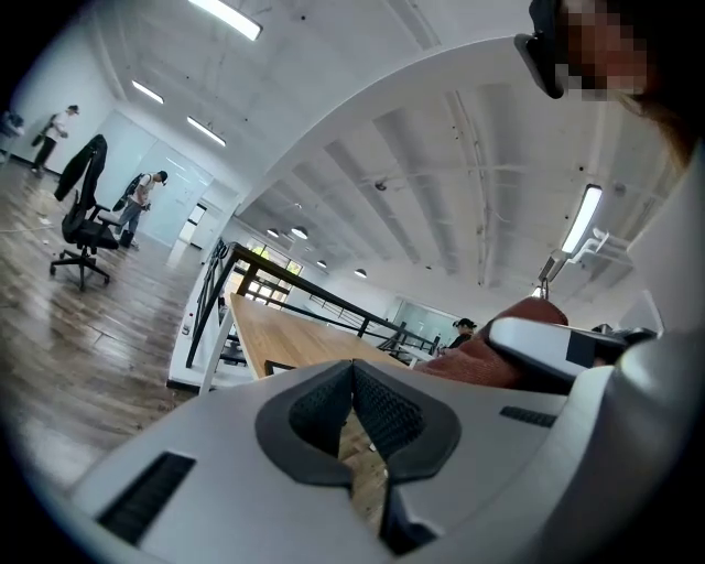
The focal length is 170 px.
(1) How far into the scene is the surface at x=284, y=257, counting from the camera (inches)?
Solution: 313.5 in from the camera.
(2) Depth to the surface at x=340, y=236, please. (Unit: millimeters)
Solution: The camera is 7134 mm from the surface at x=340, y=236.
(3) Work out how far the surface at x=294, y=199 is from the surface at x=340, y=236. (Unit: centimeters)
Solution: The distance is about 244.5 cm.
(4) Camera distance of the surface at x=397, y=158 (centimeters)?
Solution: 253.8 cm from the camera.
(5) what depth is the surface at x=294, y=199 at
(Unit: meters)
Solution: Around 5.623 m.
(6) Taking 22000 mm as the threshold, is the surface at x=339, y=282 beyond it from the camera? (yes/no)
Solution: no
